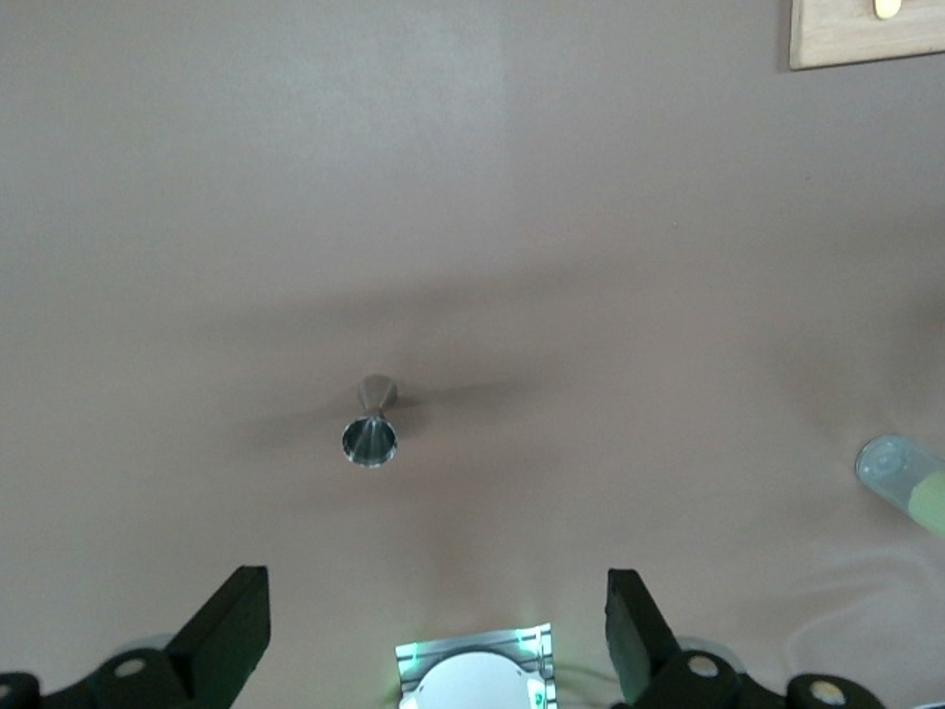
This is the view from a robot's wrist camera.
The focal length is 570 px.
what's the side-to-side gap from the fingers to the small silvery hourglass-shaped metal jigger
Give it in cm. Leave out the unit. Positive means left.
+8.6
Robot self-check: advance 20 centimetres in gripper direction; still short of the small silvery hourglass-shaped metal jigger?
yes
